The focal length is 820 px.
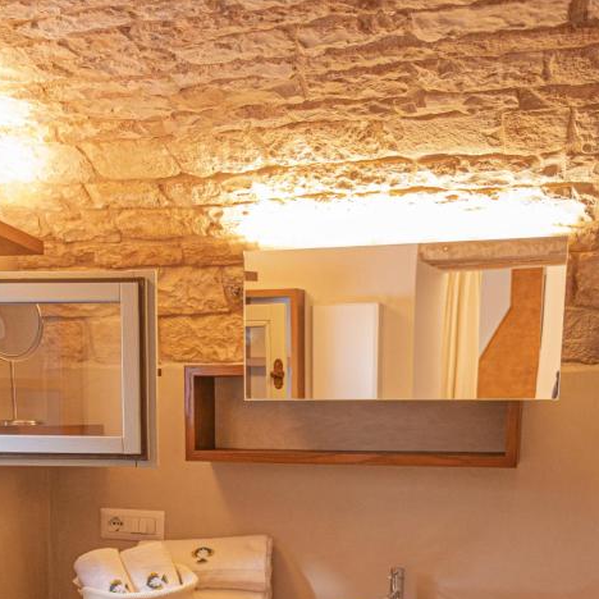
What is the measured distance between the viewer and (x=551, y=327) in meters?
2.17

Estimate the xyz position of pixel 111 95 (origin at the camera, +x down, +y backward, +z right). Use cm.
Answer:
(-51, -205, -47)

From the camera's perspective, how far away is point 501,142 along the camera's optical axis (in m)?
2.10

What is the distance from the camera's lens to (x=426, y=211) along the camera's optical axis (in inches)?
90.3

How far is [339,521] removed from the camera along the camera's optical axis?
2428 millimetres

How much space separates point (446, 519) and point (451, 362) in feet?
1.60

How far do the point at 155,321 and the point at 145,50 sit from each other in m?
0.65

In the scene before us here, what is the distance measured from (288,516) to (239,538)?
163 mm

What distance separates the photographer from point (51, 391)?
2095 millimetres

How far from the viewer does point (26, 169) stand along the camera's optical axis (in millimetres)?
2310

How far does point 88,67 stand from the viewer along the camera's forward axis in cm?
194

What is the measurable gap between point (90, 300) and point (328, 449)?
2.77 ft

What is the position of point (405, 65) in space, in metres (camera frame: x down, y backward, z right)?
(-0.52, -1.93, 0.24)

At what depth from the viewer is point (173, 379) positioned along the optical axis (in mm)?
2505

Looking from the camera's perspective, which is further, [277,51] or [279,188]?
[279,188]

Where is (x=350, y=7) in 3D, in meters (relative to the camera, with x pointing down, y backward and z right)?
(-0.60, -1.74, 0.10)

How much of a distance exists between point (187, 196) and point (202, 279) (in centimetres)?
26

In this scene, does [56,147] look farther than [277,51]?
Yes

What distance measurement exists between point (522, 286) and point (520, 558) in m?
0.78

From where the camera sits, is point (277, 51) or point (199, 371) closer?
point (277, 51)

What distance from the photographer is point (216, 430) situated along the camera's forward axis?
2496 mm
